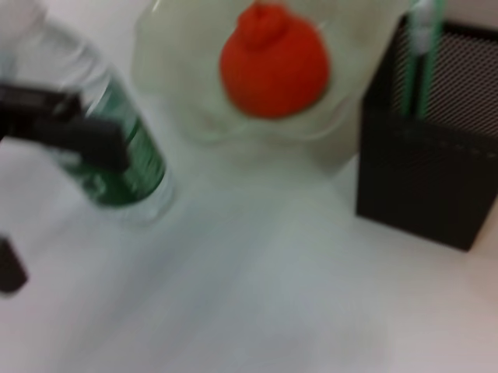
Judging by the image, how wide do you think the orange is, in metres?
I'd say 0.080 m.
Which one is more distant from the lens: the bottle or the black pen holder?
The bottle, it's more distant.
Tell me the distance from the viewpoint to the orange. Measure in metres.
Somewhere near 0.335 m.
